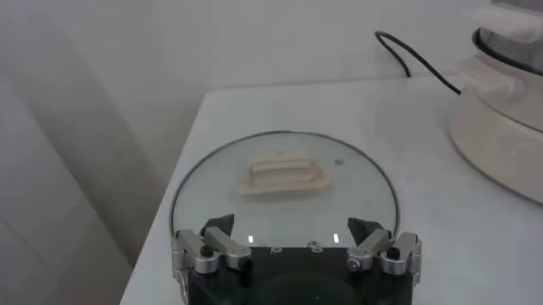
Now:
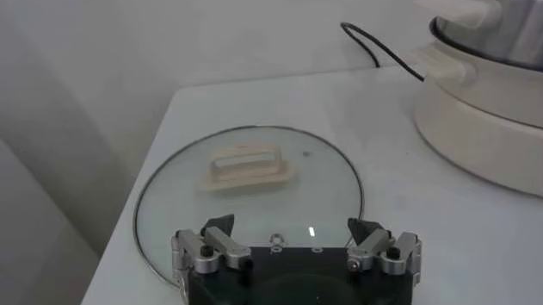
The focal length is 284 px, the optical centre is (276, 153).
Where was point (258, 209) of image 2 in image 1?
[292, 215]
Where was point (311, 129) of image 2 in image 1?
[342, 137]
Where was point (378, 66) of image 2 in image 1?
[409, 76]
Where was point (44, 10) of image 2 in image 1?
[90, 13]
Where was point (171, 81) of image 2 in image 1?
[203, 83]
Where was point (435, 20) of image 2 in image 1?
[479, 31]
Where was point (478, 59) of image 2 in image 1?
[529, 74]
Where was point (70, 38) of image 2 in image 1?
[111, 39]
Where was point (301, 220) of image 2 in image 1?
[332, 227]
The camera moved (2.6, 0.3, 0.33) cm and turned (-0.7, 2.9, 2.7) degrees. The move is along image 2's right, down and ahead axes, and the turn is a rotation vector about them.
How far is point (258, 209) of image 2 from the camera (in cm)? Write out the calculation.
Match in image 1: (292, 215)
Lens distortion: small
Without the rotation = (292, 215) rotated by (0.7, -2.9, -2.7) degrees = (280, 211)
Shift in x = 280 - 258 = 22 px
Pixels from centre = 280 - 276 = 4 px
Depth = (focal length · move right - pixels from centre · move ahead) / shift = (284 · 2.6 - 4 · 0.33) / 22 = (738.4 - 1.32) / 22 = 737.08 / 22 = 33.5 cm
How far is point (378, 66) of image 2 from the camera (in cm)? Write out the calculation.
Match in image 1: (409, 76)
Lens distortion: small
Without the rotation = (409, 76) rotated by (0.7, -2.9, -2.7) degrees = (389, 68)
Shift in x = 389 - 378 = 11 px
Pixels from centre = 389 - 276 = 113 px
Depth = (focal length · move right - pixels from centre · move ahead) / shift = (284 · 2.6 - 113 · 0.33) / 11 = (738.4 - 37.29) / 11 = 701.11 / 11 = 63.7 cm
